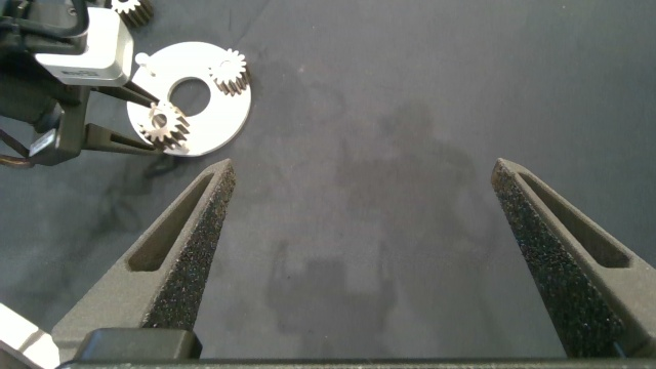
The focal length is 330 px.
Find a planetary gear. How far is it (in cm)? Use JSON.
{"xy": [165, 129], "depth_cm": 34.9}
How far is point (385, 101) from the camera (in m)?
0.39
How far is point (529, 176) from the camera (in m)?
0.11
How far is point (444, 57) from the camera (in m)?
0.40
